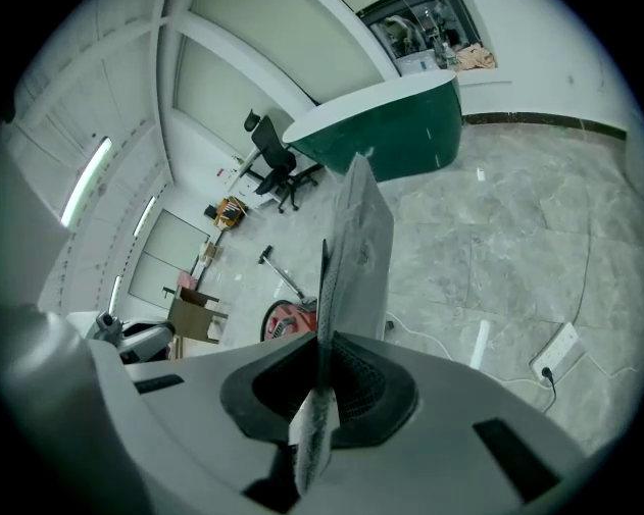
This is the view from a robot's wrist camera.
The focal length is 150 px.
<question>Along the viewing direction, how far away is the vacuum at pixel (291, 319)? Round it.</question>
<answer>44 cm</answer>
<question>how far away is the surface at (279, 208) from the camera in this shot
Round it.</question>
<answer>202 cm</answer>
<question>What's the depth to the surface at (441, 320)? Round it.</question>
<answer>52 cm</answer>
